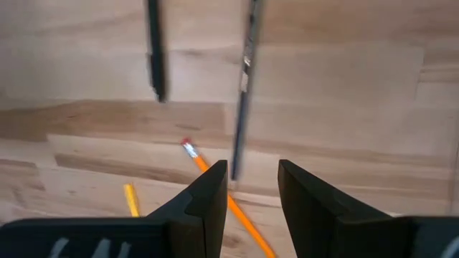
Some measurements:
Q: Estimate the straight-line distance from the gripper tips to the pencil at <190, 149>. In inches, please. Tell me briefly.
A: 5 inches.
